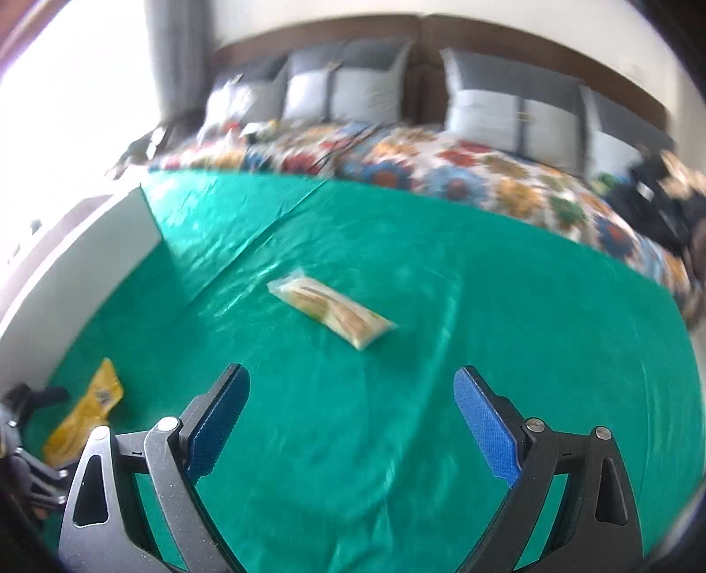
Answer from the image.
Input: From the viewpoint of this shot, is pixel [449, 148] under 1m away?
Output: Yep
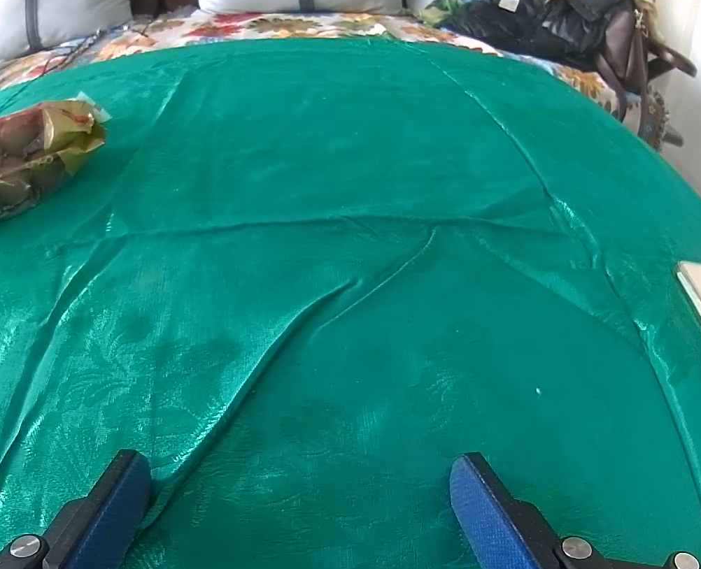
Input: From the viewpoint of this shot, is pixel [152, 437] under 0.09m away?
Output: Nope
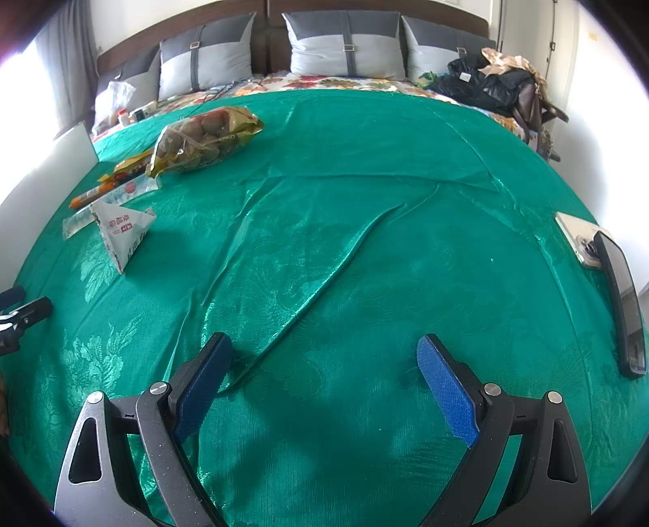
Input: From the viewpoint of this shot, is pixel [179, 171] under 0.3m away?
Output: Yep
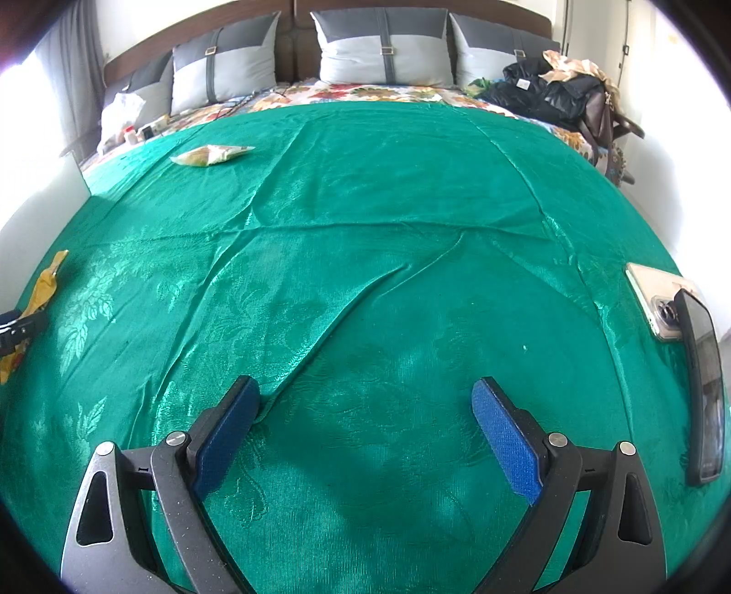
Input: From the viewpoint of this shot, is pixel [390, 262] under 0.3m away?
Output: Yep
